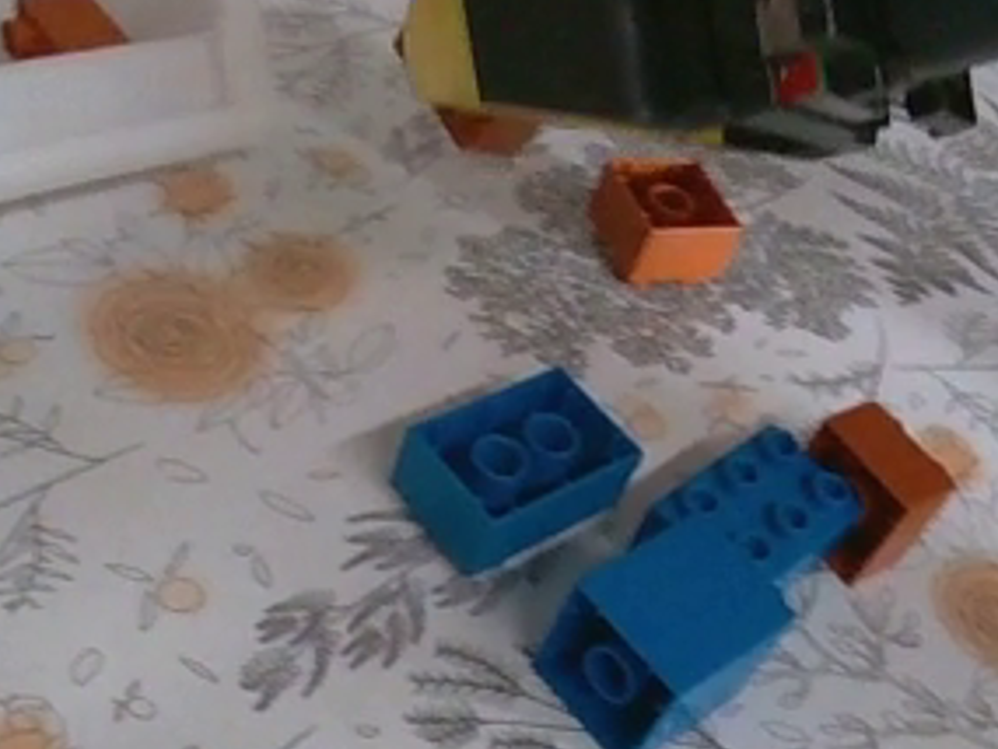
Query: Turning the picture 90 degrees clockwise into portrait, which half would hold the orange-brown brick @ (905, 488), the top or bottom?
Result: bottom
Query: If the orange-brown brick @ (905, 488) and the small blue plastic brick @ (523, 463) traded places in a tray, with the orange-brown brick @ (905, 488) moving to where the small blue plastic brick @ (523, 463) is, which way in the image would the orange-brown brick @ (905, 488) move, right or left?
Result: left
